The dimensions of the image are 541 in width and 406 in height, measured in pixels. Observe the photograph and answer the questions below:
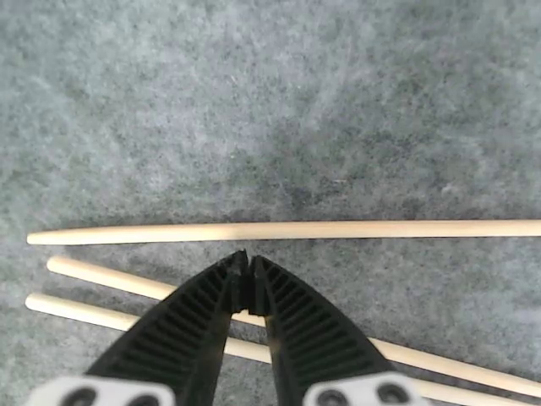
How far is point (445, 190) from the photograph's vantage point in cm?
12.9

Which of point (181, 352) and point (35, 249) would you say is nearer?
point (181, 352)

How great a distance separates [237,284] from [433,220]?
0.070m

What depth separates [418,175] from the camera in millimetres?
128

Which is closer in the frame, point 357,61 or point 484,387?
point 357,61

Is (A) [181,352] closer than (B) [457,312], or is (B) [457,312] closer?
(A) [181,352]

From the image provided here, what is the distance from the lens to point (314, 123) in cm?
12.4

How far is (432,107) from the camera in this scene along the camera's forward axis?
0.124 metres

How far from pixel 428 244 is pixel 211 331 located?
0.265 feet

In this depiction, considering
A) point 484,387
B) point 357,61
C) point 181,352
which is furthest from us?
point 484,387

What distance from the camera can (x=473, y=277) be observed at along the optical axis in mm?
135

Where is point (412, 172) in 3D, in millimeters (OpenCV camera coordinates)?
(45, -10, 127)

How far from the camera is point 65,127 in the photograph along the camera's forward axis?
124mm

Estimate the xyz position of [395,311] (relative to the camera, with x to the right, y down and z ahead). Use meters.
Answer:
(0.042, 0.039, 0.137)

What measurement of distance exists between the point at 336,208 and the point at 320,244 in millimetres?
14

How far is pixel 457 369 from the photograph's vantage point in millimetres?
139

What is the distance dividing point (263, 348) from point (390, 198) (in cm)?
7.0

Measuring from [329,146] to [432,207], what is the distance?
0.041 meters

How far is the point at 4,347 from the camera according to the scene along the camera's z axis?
0.448 ft

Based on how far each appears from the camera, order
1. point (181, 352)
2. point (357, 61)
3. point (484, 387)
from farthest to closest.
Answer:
point (484, 387)
point (357, 61)
point (181, 352)

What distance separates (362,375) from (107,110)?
107mm

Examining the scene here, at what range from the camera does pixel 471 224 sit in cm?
13.0

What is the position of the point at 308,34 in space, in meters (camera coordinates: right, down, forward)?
(0.009, -0.053, 0.119)
